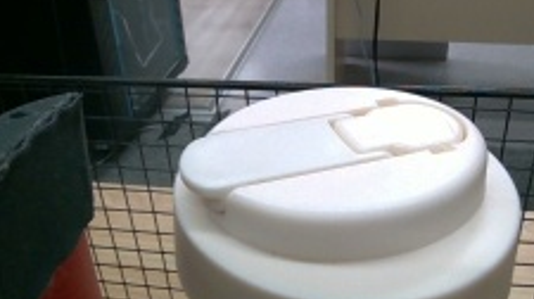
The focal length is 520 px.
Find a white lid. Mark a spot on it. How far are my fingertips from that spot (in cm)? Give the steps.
Where the fingertips would meet: pixel (334, 108), depth ≈ 11.2 cm
White lid: pixel (340, 179), depth ≈ 11.0 cm
Forward = object depth - fingertip depth = 11.0 - 11.2 = -0.2 cm
Right of the fingertips ≈ 0.1 cm
Down from the fingertips ≈ 1.5 cm
Distance = sqrt(forward^2 + right^2 + down^2) = sqrt((-0.2)^2 + 0.1^2 + 1.5^2) = 1.5 cm
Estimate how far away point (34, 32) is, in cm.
124.4
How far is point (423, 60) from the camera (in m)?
2.17
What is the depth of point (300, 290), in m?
0.10
